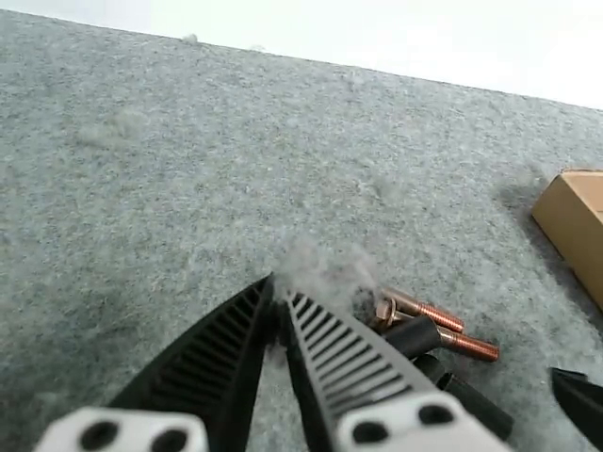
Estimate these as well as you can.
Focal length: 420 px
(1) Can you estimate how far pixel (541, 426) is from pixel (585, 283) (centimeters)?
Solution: approximately 11.7cm
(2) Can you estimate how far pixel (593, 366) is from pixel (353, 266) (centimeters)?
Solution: approximately 14.5cm
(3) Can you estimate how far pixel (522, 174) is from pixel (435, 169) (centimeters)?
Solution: approximately 8.4cm
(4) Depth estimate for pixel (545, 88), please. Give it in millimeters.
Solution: approximately 473mm
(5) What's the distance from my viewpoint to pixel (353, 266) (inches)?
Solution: approximately 9.9in
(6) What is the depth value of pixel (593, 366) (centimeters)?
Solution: approximately 23.9cm
